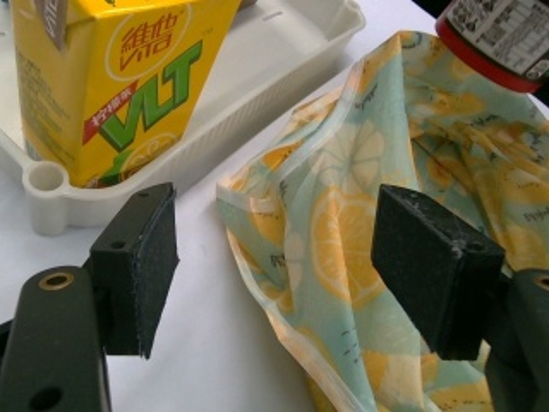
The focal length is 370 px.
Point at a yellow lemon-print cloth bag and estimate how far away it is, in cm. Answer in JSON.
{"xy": [421, 129], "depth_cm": 29.8}
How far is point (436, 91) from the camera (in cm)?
24.2
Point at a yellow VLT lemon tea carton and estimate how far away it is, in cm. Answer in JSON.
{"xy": [115, 55], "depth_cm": 11.3}
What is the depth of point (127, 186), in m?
0.16
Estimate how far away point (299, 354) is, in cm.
14.0
